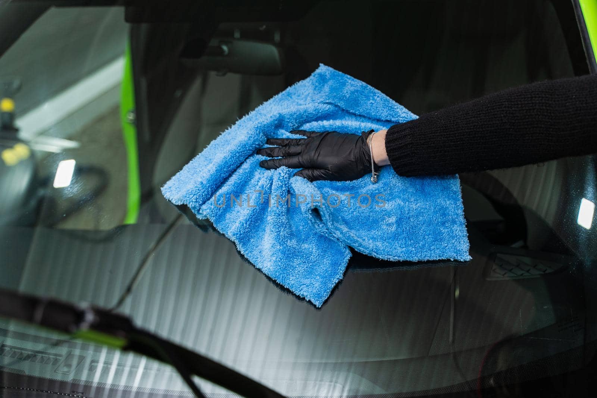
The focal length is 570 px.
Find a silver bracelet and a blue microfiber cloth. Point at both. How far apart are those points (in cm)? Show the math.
Silver bracelet: at (372, 163), depth ≈ 85.0 cm
Blue microfiber cloth: at (305, 218), depth ≈ 81.3 cm
Difference across the image ≈ 12.9 cm
Depth difference = 85.0 − 81.3 = 3.7 cm
Distance = √(difference across the image² + depth difference²) = √(12.9² + 3.7²) = 13.4 cm
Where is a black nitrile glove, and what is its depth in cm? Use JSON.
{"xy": [321, 155], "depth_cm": 86.1}
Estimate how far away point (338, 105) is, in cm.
90.5
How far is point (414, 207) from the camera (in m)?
0.84
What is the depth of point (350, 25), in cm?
97.0
